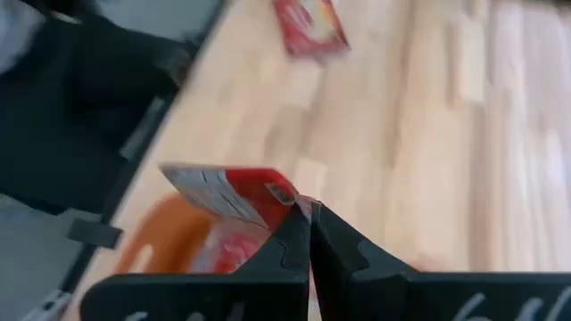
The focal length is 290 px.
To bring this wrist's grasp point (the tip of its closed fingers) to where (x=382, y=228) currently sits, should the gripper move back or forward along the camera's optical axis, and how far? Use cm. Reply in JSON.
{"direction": "forward", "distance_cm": 27.6}

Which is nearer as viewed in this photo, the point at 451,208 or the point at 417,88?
the point at 451,208

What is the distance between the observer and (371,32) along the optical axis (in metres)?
0.527

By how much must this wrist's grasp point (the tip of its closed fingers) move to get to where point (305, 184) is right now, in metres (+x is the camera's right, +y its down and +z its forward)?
(0.019, 0.012, 0.291)

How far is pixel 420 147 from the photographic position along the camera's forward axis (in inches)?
17.29

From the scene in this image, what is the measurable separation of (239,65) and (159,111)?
0.148 m

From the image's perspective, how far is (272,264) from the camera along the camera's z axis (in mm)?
60

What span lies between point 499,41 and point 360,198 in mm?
439

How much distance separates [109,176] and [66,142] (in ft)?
0.302

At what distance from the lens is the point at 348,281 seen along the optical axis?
0.199 ft

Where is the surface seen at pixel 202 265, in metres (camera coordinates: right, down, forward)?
(-0.079, 0.099, 0.276)

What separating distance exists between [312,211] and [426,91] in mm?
470

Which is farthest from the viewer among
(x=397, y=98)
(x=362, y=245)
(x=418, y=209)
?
(x=397, y=98)

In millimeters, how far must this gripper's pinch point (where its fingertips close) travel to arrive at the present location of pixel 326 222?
23

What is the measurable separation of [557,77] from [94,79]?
2.586 feet

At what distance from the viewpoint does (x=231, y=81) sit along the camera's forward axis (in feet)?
1.505

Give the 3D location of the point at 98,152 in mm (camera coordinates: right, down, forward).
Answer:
(-272, -14, 418)

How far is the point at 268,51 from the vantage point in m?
0.489

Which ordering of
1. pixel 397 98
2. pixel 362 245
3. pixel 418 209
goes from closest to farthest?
pixel 362 245
pixel 418 209
pixel 397 98

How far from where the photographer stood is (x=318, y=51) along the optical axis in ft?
1.591

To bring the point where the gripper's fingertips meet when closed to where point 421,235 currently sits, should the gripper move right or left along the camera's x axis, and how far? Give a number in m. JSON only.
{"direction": "right", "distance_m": 0.176}

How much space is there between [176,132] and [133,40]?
0.549 ft

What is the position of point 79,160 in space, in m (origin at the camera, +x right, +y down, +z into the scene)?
(-0.297, -0.002, 0.413)

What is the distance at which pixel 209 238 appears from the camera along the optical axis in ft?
0.963

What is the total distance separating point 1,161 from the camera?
411 millimetres

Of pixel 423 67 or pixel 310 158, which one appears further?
pixel 423 67

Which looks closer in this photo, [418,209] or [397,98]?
[418,209]
